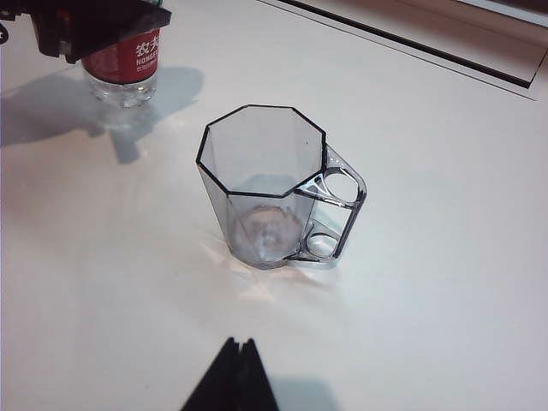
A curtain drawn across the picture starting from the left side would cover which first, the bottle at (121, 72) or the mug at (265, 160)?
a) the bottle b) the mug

a

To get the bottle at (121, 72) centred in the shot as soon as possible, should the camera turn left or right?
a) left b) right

a

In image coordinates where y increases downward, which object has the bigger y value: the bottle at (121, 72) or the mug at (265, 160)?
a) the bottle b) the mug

b

